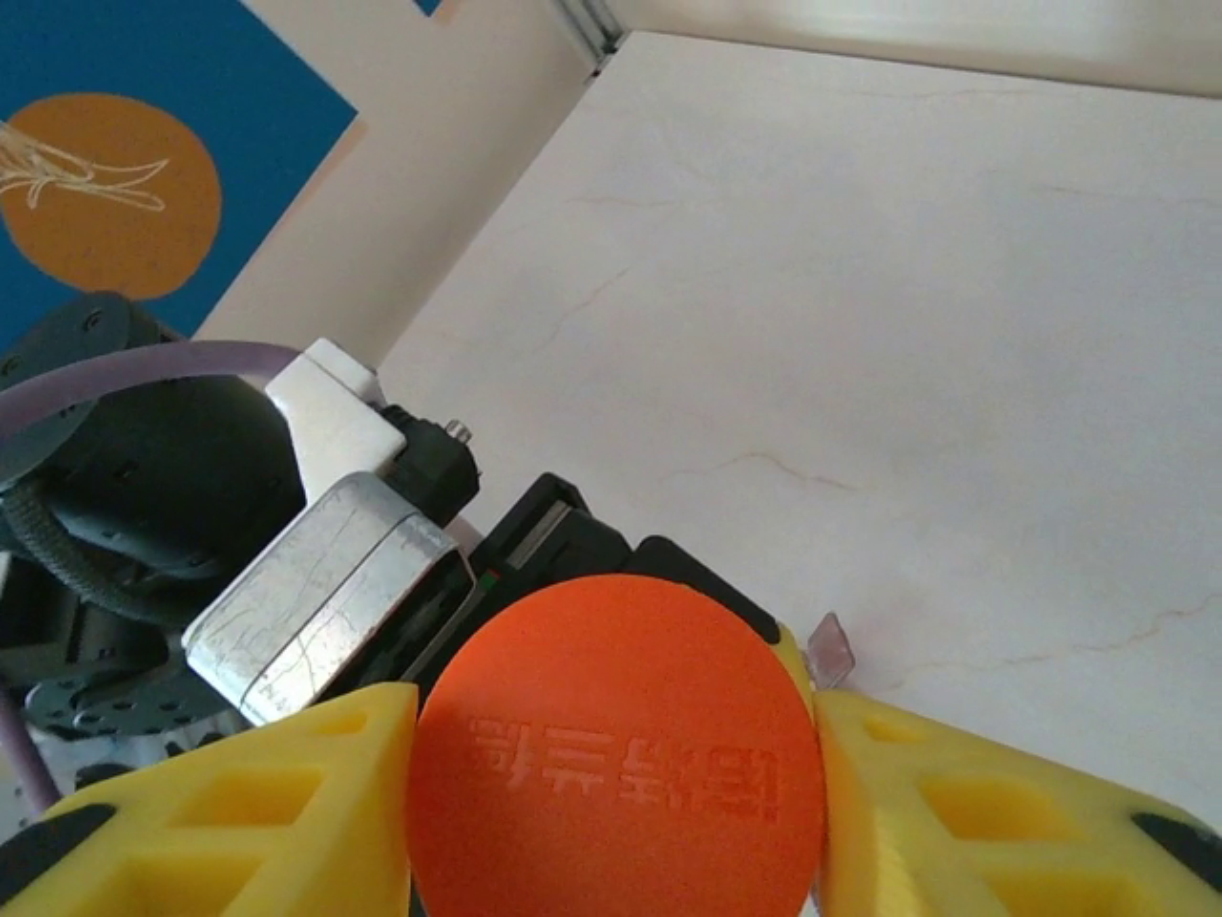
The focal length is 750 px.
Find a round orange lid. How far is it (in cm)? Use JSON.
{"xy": [617, 749], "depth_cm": 8.0}
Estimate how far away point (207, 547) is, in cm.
19.9
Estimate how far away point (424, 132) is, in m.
0.731
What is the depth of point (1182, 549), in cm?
32.8
